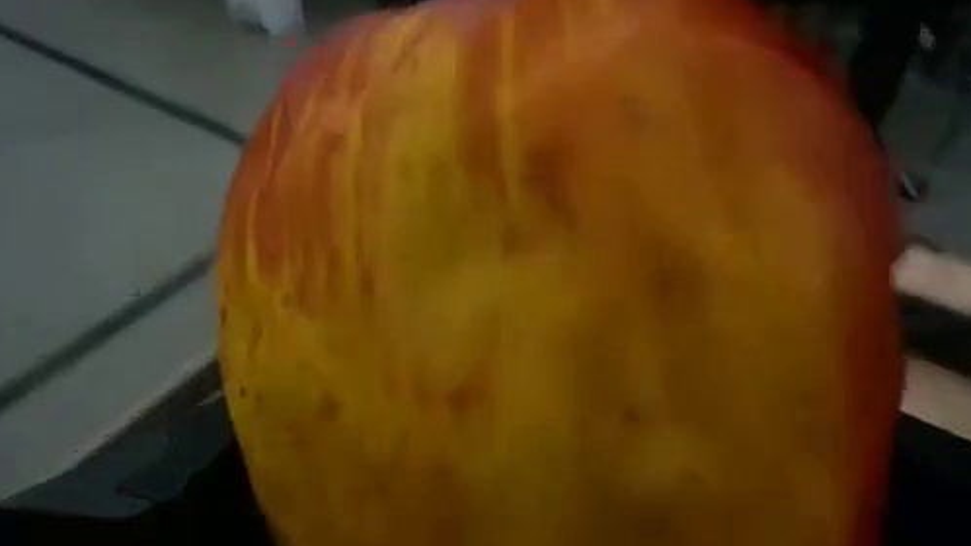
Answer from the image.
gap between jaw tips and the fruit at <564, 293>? It's 2.2in.
